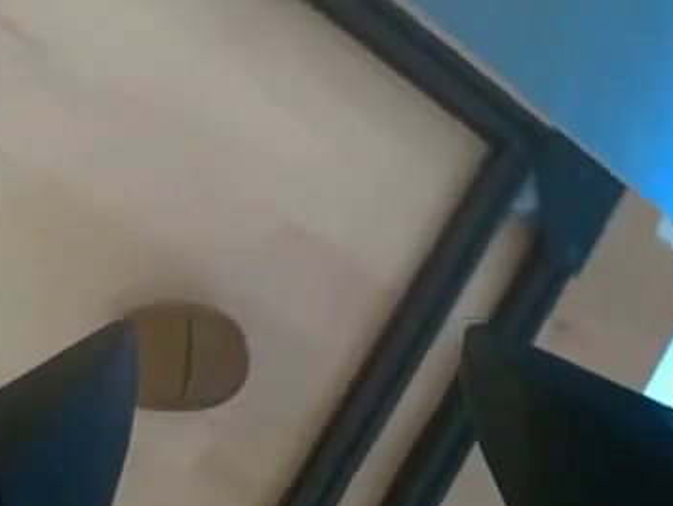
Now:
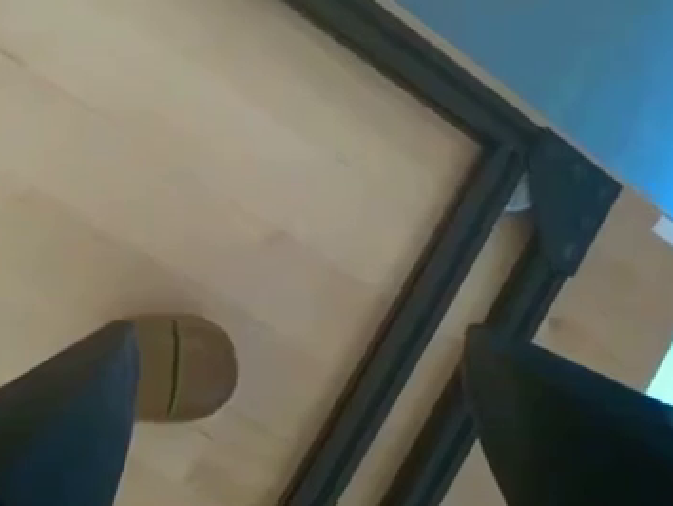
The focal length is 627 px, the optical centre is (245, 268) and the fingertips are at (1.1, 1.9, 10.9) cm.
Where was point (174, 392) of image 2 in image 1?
[187, 379]
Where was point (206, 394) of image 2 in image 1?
[217, 383]
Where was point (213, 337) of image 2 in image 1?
[226, 327]
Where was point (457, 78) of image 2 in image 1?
[469, 78]
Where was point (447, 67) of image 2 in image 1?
[460, 67]
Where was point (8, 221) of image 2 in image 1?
[25, 211]
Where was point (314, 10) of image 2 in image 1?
[330, 7]
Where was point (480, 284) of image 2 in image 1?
[485, 282]
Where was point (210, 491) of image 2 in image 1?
[216, 483]
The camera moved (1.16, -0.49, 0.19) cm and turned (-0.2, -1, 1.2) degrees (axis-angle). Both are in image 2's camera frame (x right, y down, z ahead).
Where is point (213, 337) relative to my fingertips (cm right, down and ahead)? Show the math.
Same point in image 1: (226, 327)
Lens distortion: small
Without the rotation = (226, 327) rotated by (0.2, 1, -1.2) degrees = (238, 325)
Shift in x = 238 - 213 = 25 px
Pixels from centre = 238 - 245 = -7 px
Depth = (focal length · move right - pixels from centre · move ahead) / shift = (627 · 1.16 - (-7) · 0.19) / 25 = (727.32 - (-1.33)) / 25 = 728.65 / 25 = 29.1 cm
Right of the camera = (x - centre x) · depth / focal length = (213 - 245) · 29.1 / 627 = -1.5 cm
Down from the camera = (y - centre y) · depth / focal length = (337 - 268) · 29.1 / 627 = 3.2 cm
From the fingertips = (right, down, depth) - fingertips = (-1.5, 3.2, 29.1) - (1.1, 1.9, 10.9) = (-2.6, 1.3, 18.2) cm
Between the fingers? no
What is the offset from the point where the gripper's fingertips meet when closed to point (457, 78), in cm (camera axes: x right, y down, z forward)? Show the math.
Same point in image 1: (469, 78)
Lens distortion: small
Without the rotation = (469, 78) rotated by (0.2, 1, -1.2) degrees = (478, 70)
Shift in x = 478 - 457 = 21 px
Pixels from centre = 478 - 245 = 233 px
Depth = (focal length · move right - pixels from centre · move ahead) / shift = (627 · 1.16 - 233 · 0.19) / 21 = (727.32 - 44.27) / 21 = 683.05 / 21 = 32.5 cm
Right of the camera = (x - centre x) · depth / focal length = (457 - 245) · 32.5 / 627 = 11.0 cm
Down from the camera = (y - centre y) · depth / focal length = (78 - 268) · 32.5 / 627 = -9.8 cm
From the fingertips = (right, down, depth) - fingertips = (11.0, -9.8, 32.5) - (1.1, 1.9, 10.9) = (9.9, -11.7, 21.6) cm
Between the fingers? no
